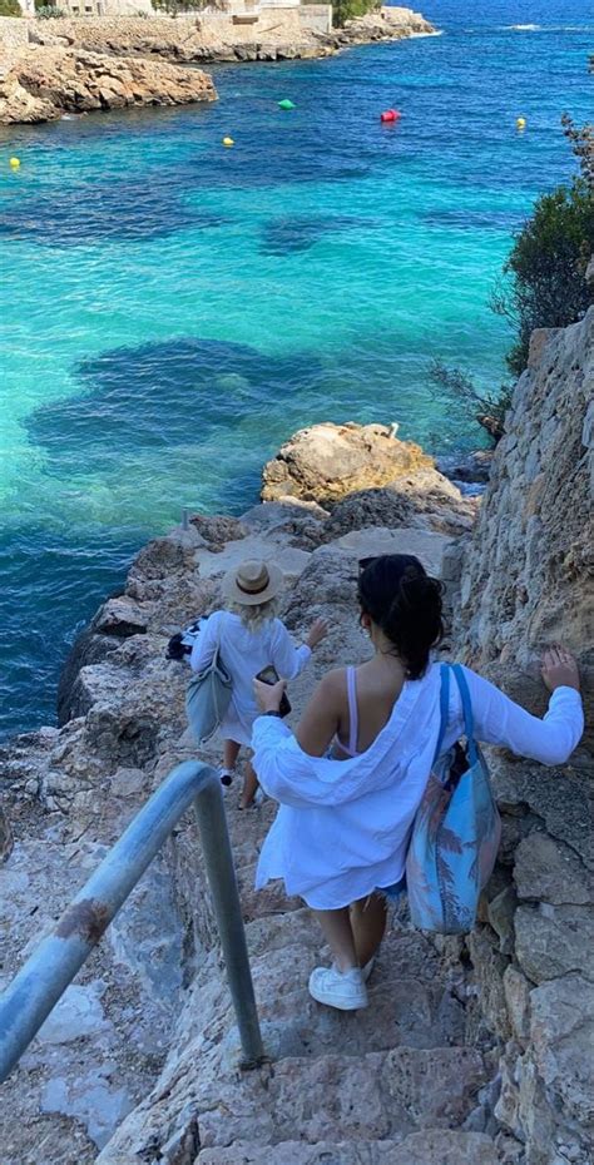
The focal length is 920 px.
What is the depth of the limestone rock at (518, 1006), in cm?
294.7
